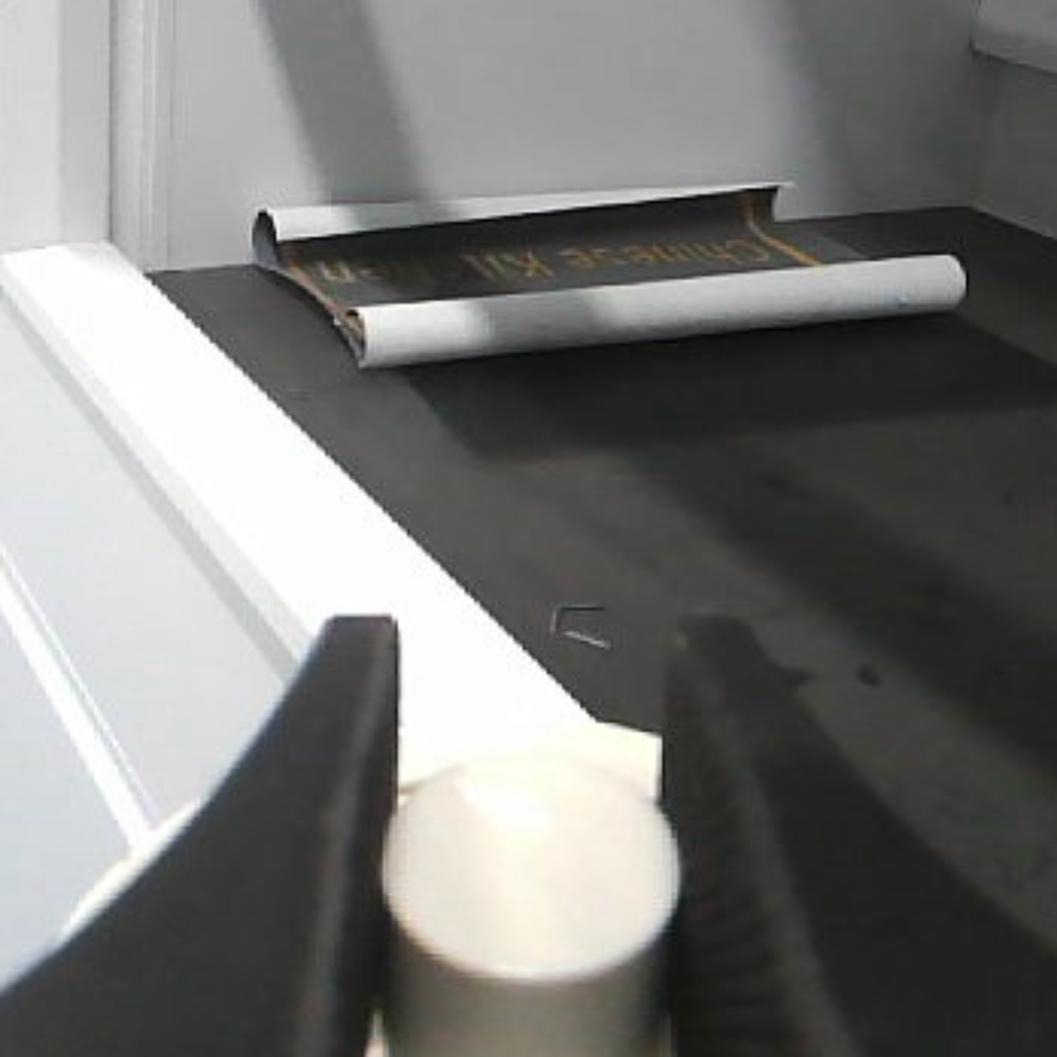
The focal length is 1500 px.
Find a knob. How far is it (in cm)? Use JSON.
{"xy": [533, 909], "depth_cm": 10.6}
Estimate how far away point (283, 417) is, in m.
0.683
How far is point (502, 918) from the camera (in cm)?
10.5
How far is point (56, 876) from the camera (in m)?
0.935
